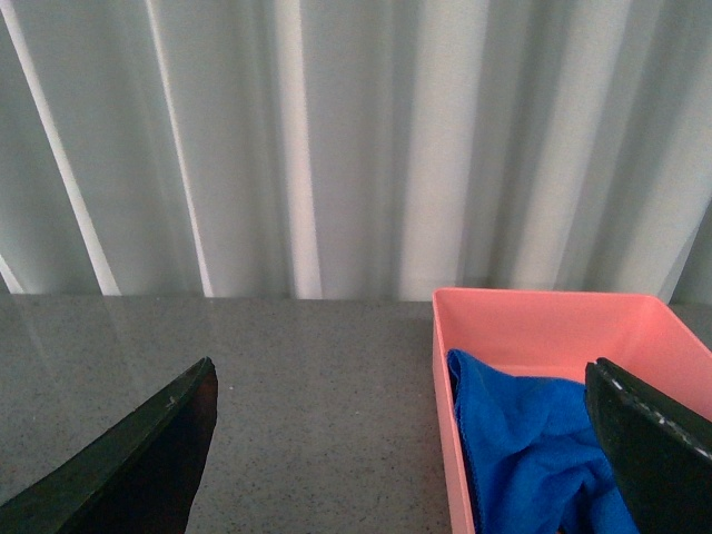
towel pixel: [523, 456]
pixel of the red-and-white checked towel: not in view
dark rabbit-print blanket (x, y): not in this picture
point-to-point distance the point at [471, 490]–the point at [659, 296]: 50.5 cm
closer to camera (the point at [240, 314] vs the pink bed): not visible
